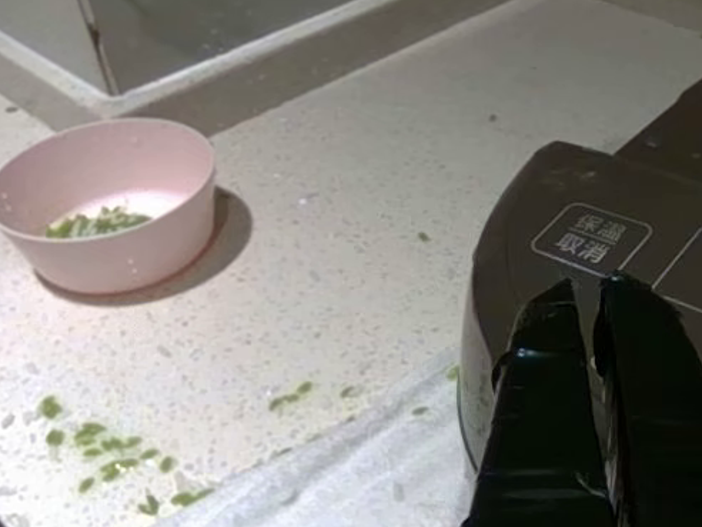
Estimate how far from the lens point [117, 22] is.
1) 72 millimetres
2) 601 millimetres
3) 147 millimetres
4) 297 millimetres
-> 2
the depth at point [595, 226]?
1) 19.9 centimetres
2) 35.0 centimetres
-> 1
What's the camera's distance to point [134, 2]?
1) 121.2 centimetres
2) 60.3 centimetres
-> 2
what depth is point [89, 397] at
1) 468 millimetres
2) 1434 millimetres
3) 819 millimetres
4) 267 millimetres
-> 1
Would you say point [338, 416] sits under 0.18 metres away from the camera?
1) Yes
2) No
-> 2
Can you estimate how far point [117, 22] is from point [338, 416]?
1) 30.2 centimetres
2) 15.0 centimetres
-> 1
